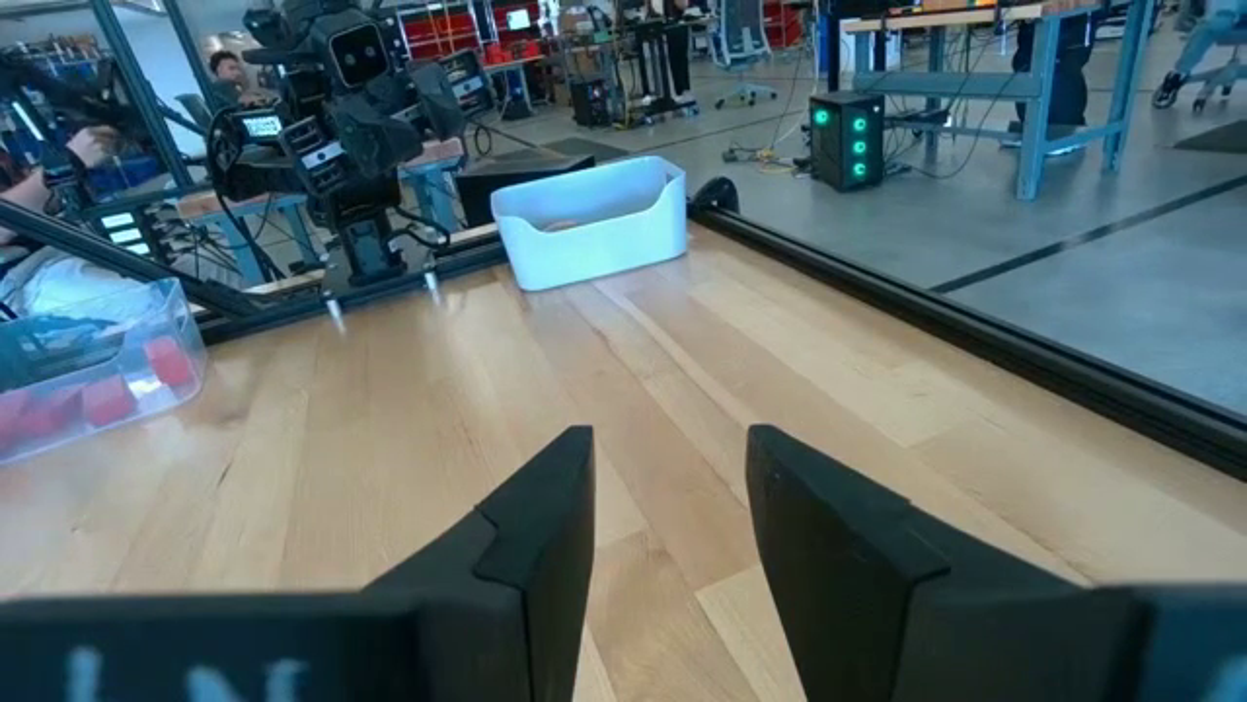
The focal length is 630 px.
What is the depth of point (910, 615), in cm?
6.1
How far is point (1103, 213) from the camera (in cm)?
263.6
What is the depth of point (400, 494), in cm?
37.7
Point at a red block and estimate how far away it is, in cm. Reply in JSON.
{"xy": [170, 363], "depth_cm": 54.4}
